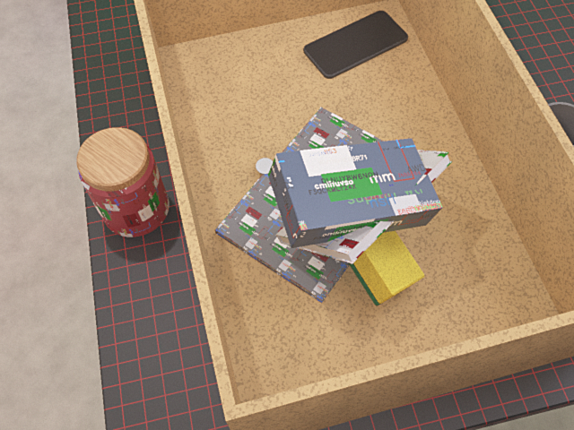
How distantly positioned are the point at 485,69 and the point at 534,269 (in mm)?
248

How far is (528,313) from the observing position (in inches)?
28.40

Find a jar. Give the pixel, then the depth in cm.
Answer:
[123,181], 67.5 cm

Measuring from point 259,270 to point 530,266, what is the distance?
0.327 m

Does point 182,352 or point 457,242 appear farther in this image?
point 457,242

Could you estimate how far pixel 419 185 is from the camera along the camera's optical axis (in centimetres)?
66.9

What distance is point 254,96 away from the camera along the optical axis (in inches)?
34.76

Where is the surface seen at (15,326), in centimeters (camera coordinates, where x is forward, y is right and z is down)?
(160.1, -69.9, 28.8)

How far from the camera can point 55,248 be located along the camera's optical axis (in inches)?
67.23

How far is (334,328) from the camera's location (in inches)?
28.20

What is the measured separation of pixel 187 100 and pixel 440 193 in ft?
1.224

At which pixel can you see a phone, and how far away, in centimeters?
[355, 44], 91.7 centimeters

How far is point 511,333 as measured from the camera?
53.9 cm

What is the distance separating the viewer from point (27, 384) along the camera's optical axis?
5.015ft

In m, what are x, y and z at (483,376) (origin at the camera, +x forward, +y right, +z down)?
(0.657, 0.208, 0.171)

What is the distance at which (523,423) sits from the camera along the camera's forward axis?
4.818 ft

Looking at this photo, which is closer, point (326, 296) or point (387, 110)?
point (326, 296)

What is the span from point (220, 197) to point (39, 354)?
100.5cm

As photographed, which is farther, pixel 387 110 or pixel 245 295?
pixel 387 110
